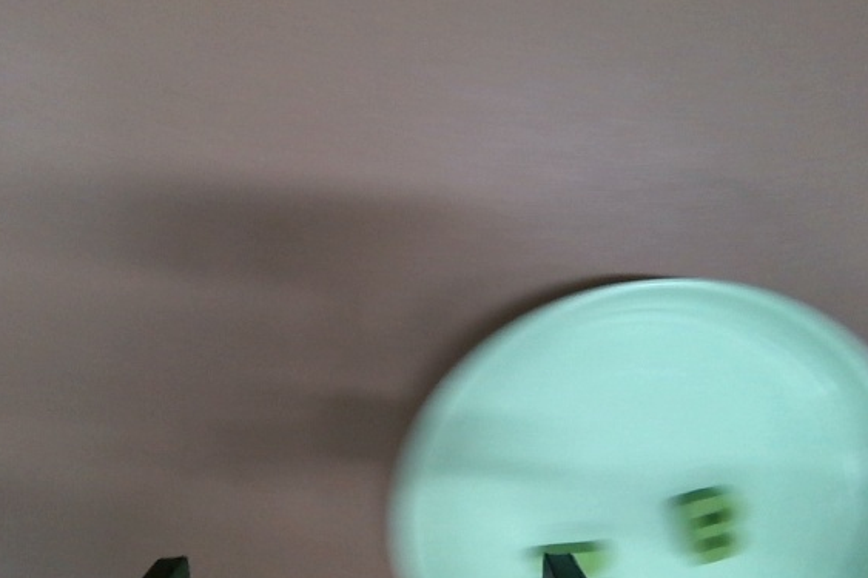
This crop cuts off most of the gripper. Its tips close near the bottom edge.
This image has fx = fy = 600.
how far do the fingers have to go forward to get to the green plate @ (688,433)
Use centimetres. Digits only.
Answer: 8.2
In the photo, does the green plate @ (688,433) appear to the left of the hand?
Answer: nope
